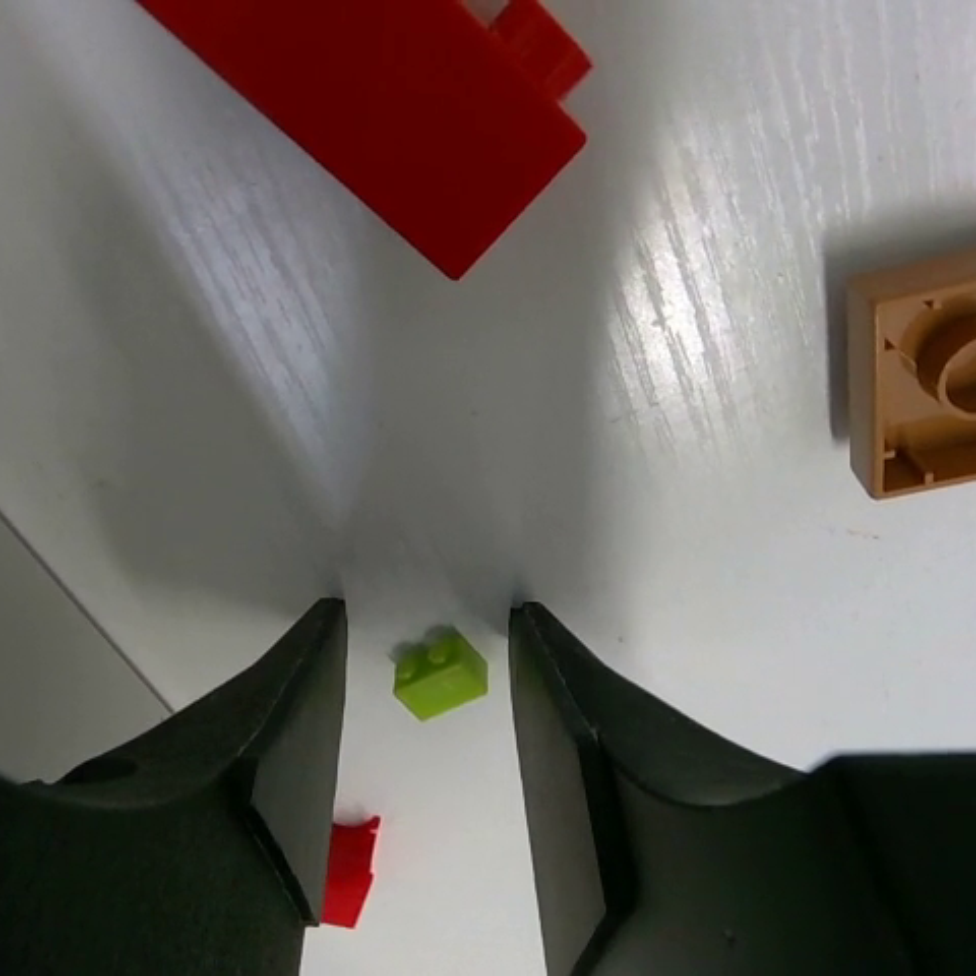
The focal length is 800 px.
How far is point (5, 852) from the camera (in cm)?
3.7
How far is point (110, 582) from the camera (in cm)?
14.9
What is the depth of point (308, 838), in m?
0.100
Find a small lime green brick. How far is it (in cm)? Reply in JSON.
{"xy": [442, 672], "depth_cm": 14.9}
